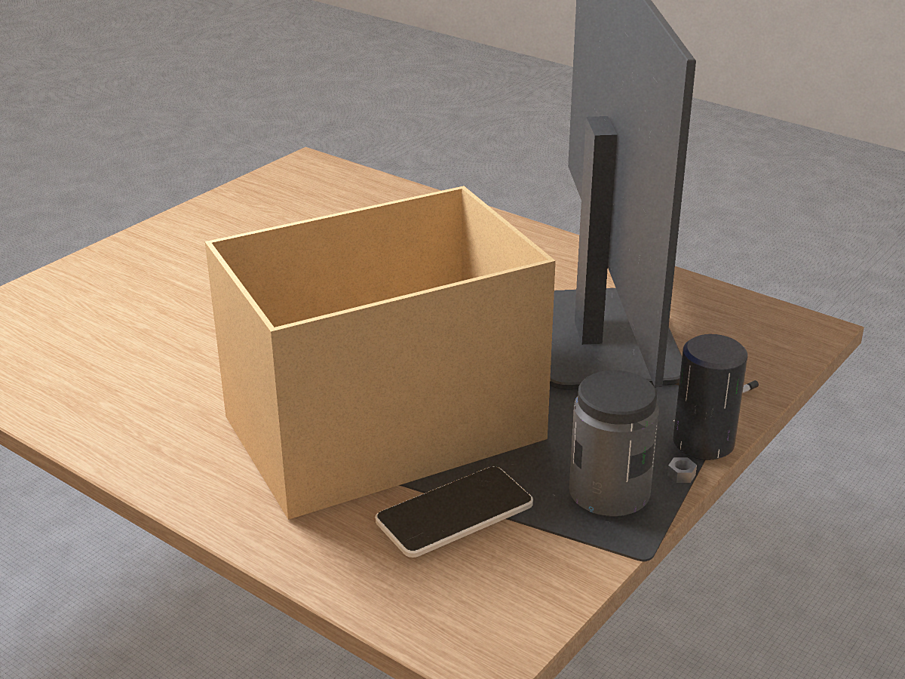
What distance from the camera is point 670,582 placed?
2223mm

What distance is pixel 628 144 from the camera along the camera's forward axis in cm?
131.6

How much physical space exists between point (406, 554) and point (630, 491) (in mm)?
228

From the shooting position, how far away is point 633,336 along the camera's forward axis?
1519 millimetres

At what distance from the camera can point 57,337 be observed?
154.6 cm

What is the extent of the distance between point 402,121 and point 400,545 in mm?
3042

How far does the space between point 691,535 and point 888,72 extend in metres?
2.085

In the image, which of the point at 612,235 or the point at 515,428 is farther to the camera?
the point at 612,235

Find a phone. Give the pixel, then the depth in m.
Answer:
[453,511], 1.240 m

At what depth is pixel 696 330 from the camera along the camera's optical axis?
155.7 centimetres

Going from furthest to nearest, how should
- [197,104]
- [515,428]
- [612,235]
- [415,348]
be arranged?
[197,104] > [612,235] > [515,428] > [415,348]

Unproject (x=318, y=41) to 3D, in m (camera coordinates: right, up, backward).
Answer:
(-0.516, 1.147, -4.793)

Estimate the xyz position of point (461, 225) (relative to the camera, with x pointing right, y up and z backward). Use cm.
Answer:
(1.0, 12.9, -141.2)

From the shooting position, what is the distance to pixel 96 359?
1502 millimetres

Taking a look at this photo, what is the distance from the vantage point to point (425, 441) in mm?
1277

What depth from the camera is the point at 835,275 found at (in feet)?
10.462

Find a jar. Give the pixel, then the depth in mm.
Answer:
[613,443], 1190 mm

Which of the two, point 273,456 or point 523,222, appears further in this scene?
point 523,222

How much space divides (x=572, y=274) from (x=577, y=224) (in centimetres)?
178.6
